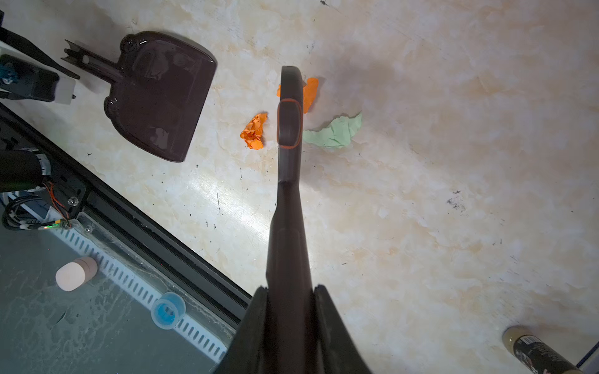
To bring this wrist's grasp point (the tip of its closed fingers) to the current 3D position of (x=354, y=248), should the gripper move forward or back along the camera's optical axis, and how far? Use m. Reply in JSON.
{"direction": "forward", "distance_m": 0.224}

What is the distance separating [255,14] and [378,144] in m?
0.255

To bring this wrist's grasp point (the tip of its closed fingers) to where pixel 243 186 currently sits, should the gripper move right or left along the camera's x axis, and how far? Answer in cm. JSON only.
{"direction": "left", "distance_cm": 7.4}

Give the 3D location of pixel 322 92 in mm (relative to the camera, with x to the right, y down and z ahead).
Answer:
(46, -116, 307)

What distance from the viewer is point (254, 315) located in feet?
0.243

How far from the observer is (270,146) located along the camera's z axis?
0.322 metres

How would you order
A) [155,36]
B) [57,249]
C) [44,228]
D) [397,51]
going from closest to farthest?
[397,51] < [155,36] < [44,228] < [57,249]

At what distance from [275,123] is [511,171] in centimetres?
33.3

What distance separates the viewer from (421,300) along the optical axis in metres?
0.312

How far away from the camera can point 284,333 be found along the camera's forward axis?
0.231ft

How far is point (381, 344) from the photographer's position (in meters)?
0.325

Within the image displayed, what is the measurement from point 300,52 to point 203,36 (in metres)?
0.151

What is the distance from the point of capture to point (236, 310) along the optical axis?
1.141 feet

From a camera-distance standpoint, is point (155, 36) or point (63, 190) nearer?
point (155, 36)

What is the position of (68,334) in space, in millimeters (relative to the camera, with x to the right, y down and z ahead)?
(-413, 275, 390)

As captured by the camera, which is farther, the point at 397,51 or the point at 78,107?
the point at 78,107

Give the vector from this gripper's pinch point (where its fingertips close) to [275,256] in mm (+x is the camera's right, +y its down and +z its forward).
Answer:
(-6, -16, 6)

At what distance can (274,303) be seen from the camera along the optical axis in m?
0.080

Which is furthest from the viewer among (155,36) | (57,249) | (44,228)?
(57,249)

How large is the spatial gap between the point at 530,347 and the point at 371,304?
192 millimetres

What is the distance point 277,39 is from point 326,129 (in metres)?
0.143

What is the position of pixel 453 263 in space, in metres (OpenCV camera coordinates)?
(0.235, 0.117, 0.303)

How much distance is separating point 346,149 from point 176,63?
0.954 ft

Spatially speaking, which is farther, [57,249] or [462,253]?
[57,249]

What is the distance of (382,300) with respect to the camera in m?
0.319

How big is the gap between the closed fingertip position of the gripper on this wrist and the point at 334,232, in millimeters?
238

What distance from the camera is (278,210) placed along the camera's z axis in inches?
5.24
